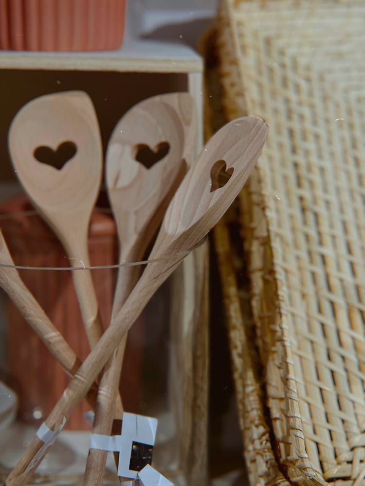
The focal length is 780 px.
Where along the depth axis is the heart cutout in spoon at [56, 154], counting from the camera? No need to be exact. Answer in a sentence. In camera coordinates, the heart cutout in spoon at [56, 154] has a depth of 55 centimeters.
What's the z-distance of the white paper tag at [135, 441] from the camera? No need to be exact. Answer in a sentence. Looking through the camera, the white paper tag at [135, 441] is about 47 centimeters away.
Which object lies further away from the lens, the spot at [342, 91] or the wooden spoon handle at [88, 302]? Answer in a sentence. Seen from the camera, of the spot at [342, 91] and the wooden spoon handle at [88, 302] the further one is the spot at [342, 91].
distance camera the wooden spoon with heart cutout at [63, 179]
No need to be exact. Answer in a sentence. The wooden spoon with heart cutout at [63, 179] has a depth from the camera of 53 centimeters.
